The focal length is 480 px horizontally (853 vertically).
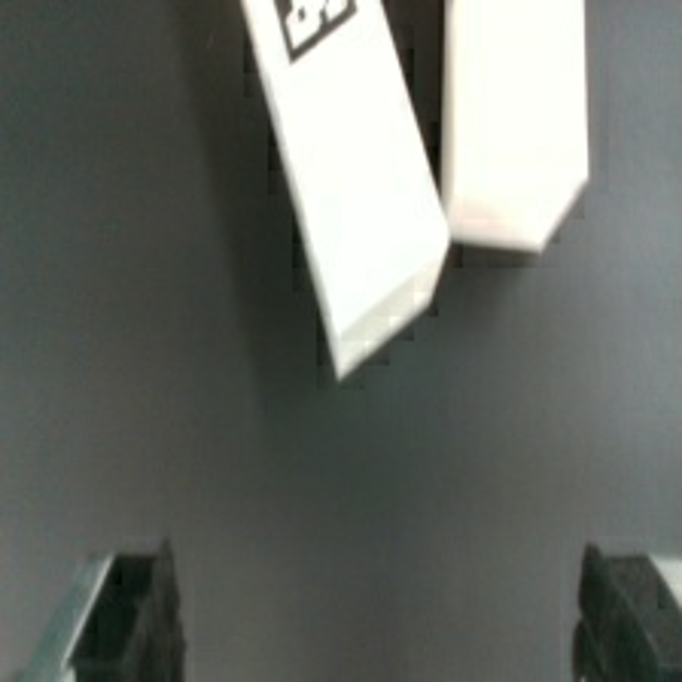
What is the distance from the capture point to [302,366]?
0.141m

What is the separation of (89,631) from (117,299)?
0.288 feet

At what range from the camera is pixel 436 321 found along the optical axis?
0.466ft

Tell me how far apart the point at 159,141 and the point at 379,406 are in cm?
8.3

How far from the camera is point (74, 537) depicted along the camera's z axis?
0.135 metres

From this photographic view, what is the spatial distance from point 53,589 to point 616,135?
18.1 centimetres

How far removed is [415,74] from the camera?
0.154m

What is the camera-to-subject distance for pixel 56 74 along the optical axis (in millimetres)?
156

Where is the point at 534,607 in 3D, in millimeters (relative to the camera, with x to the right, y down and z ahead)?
(51, 41, 130)

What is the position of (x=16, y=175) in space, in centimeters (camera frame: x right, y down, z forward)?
(-10.4, -2.8, 15.2)

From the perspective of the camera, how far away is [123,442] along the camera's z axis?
0.139m

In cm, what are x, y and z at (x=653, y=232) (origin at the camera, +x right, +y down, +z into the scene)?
(9.2, -1.7, 14.4)

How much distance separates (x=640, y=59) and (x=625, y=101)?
0.41 inches

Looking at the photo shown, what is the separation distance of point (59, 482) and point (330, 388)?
79 mm

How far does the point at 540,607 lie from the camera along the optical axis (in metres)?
0.130

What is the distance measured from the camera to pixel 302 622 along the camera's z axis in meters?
0.131

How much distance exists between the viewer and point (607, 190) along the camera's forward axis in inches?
5.77

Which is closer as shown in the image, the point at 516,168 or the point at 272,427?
the point at 516,168

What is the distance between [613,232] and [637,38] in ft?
0.129

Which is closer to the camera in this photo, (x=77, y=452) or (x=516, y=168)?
(x=516, y=168)
